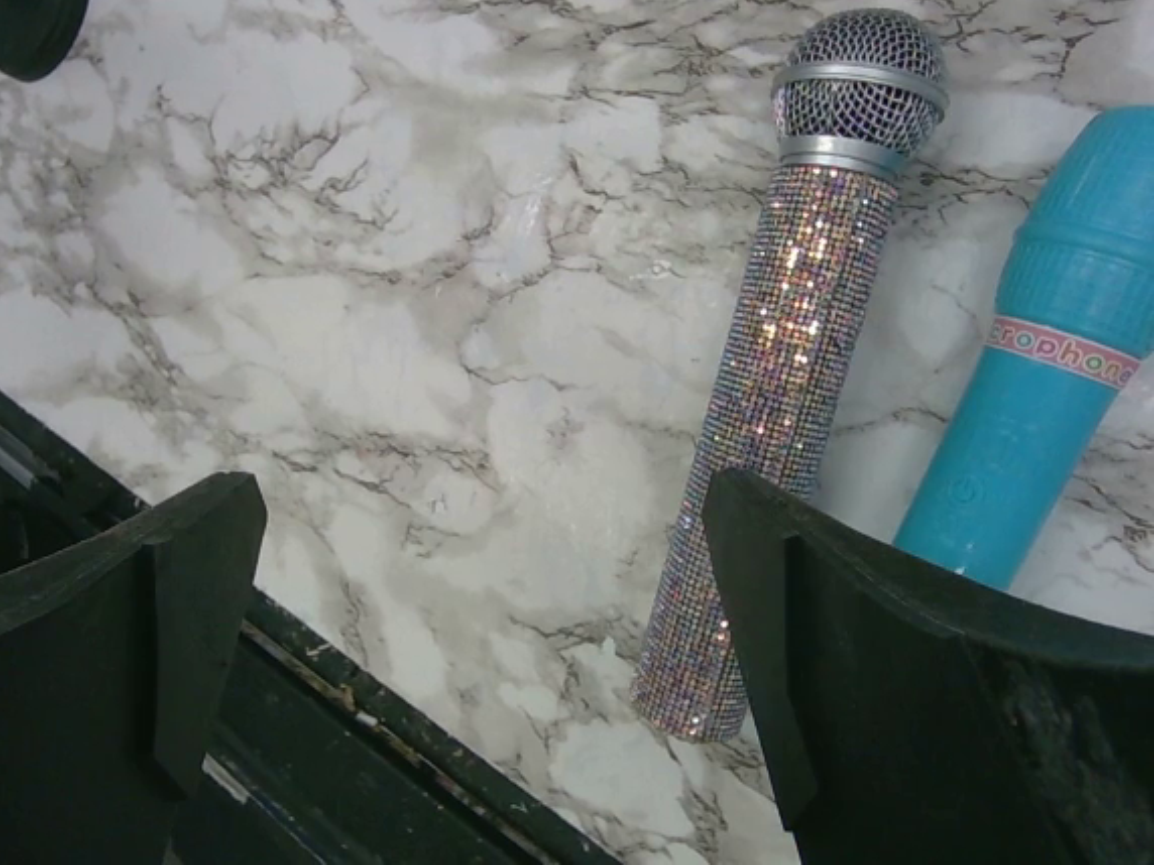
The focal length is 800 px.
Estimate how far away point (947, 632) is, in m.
0.072
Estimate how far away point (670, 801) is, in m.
0.291
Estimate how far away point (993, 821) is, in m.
0.064
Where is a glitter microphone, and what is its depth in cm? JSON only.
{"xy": [795, 382], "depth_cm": 23.7}
